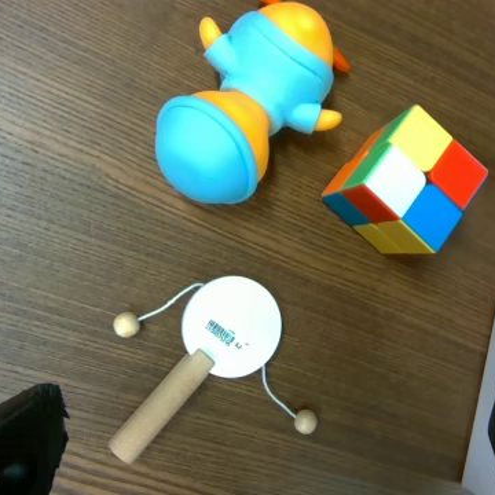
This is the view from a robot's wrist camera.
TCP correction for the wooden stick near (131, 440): Left: 6.6 cm / down: 9.2 cm
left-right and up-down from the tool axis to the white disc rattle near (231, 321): Left: 2.3 cm / down: 5.7 cm
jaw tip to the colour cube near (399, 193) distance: 13.3 cm
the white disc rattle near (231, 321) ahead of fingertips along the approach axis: 11.2 cm
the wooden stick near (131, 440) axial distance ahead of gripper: 6.9 cm
